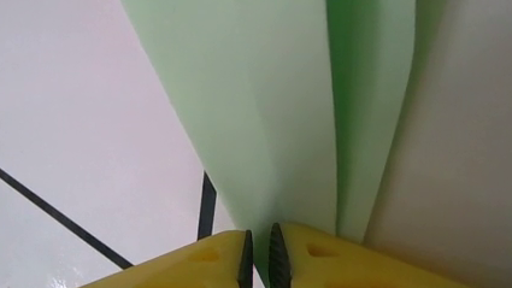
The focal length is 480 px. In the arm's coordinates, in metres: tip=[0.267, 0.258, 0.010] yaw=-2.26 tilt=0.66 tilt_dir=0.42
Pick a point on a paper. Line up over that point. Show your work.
Paper: pixel (266, 24)
Spot straight below the gripper: (268, 250)
Offset right in the picture ≈ 0.003 m
Offset up in the picture ≈ 0.044 m
Picture right, in the arm's axes = (cos(yaw), sin(yaw)) = (cos(-2.26), sin(-2.26)) = (-0.636, -0.772)
Picture up, in the arm's axes = (-sin(yaw), cos(yaw)) = (0.772, -0.636)
Move = offset right * picture right + offset up * picture up = 0.003 * (-0.636, -0.772) + 0.044 * (0.772, -0.636) = (0.032, -0.030) m
Target = tip + move = (0.267, 0.258) + (0.032, -0.030) = (0.299, 0.228) m
Distance to move = sqrt(0.032^2 + (-0.030)^2) = 0.044 m
Lined up to begin with (within 0.02 m)? 0.044 >= 0.02, so no
